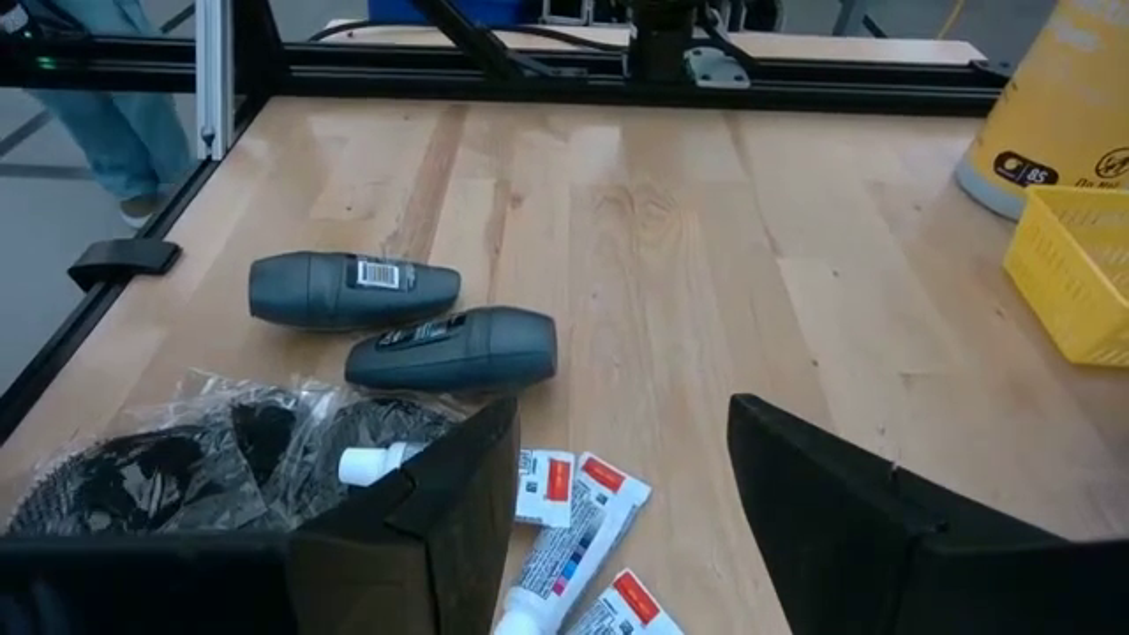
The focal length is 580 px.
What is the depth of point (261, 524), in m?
0.24
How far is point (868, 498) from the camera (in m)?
0.07
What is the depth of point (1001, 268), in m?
0.39
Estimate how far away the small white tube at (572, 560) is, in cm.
24.1
